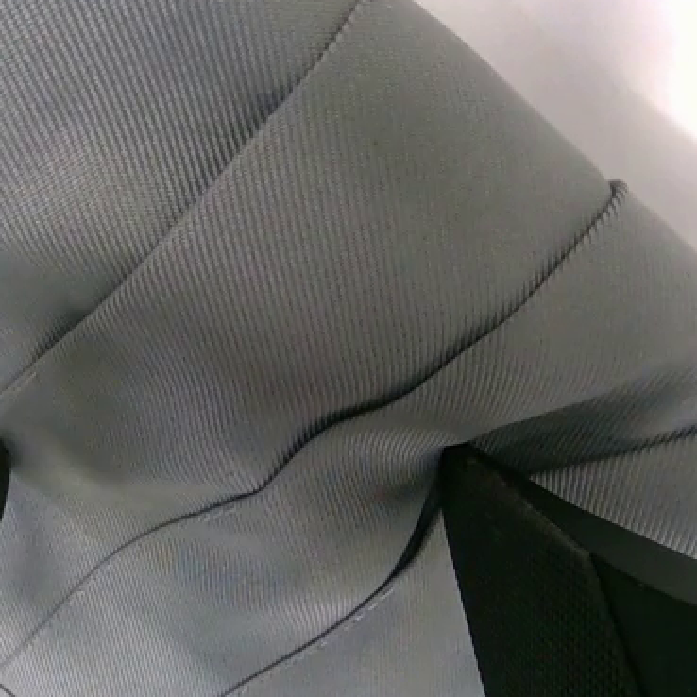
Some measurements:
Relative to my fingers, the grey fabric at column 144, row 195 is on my left.
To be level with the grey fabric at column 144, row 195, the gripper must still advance 1.3cm.
